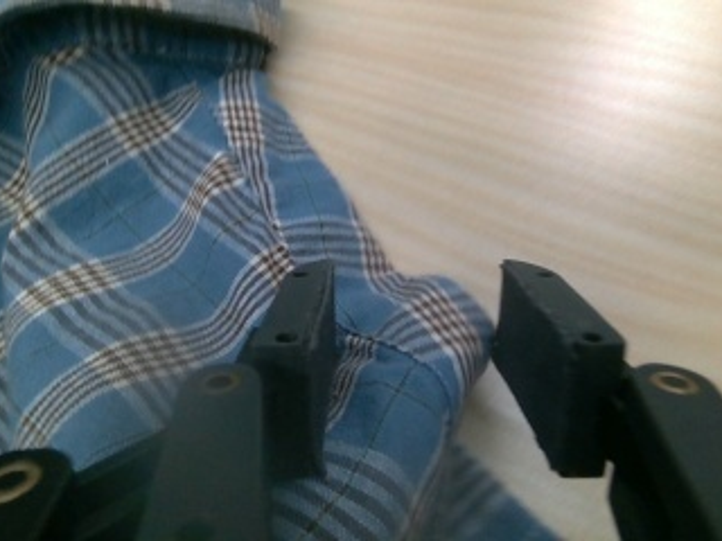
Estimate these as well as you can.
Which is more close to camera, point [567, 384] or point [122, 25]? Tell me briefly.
That would be point [567, 384].

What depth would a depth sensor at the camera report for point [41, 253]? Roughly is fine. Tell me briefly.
It's about 5 in away.

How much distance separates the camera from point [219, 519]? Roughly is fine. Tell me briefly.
It's roughly 2 in from the lens.

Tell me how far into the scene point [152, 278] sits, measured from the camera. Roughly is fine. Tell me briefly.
Estimated at 5 in.

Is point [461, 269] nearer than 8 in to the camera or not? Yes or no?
yes

